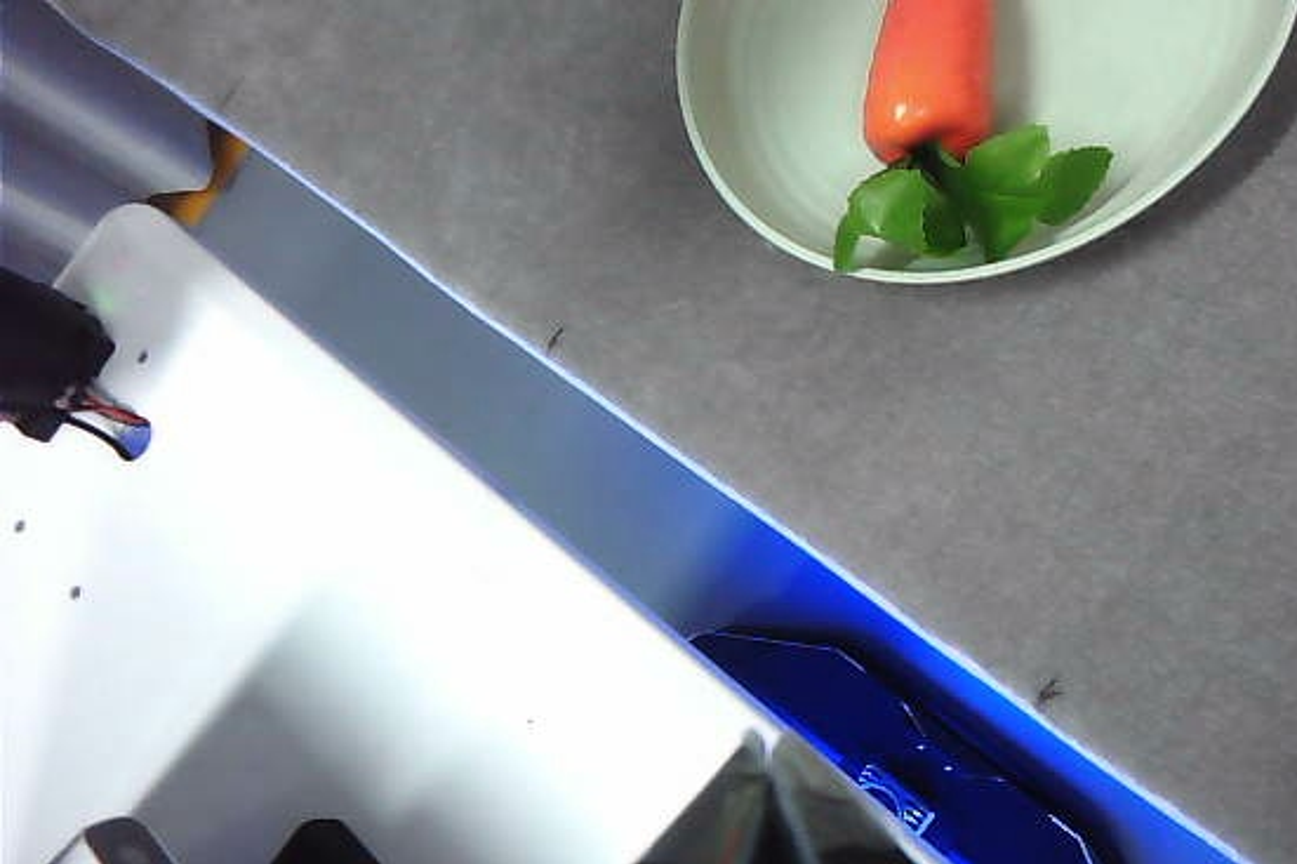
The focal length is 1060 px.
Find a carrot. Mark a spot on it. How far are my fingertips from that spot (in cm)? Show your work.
Where the fingertips would meet: pixel (771, 766), depth ≈ 13.4 cm
Carrot: pixel (933, 57), depth ≈ 32.0 cm
Ahead = object depth - fingertip depth = 32.0 - 13.4 = 18.6 cm
Right of the fingertips ≈ 4.9 cm
Down from the fingertips ≈ -17.8 cm
Distance = sqrt(ahead^2 + right^2 + down^2) = sqrt(18.6^2 + 4.9^2 + (-17.8)^2) = 26.2 cm
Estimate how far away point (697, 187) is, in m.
0.390
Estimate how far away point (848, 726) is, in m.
1.007
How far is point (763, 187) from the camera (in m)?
0.364
